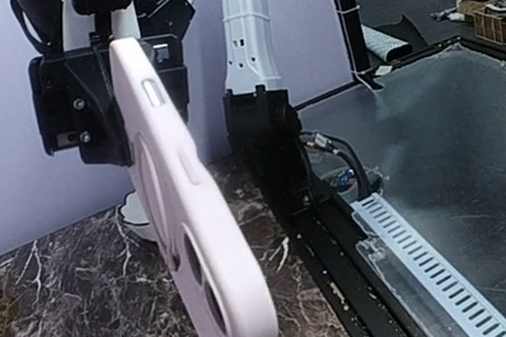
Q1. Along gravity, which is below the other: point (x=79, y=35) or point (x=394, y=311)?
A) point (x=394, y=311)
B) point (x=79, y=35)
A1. A

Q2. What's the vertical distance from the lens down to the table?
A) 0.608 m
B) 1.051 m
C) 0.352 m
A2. C

